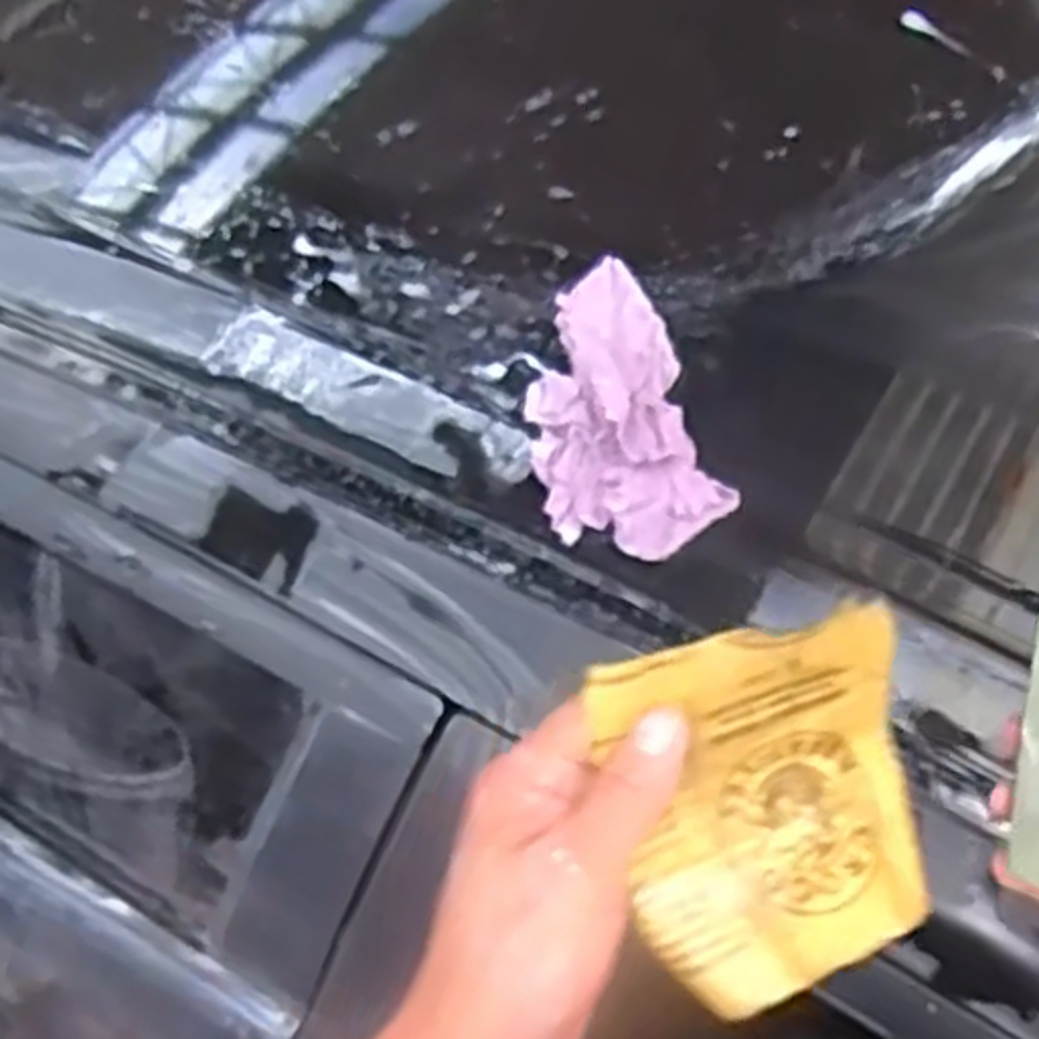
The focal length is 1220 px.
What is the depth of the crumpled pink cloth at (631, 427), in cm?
64.6
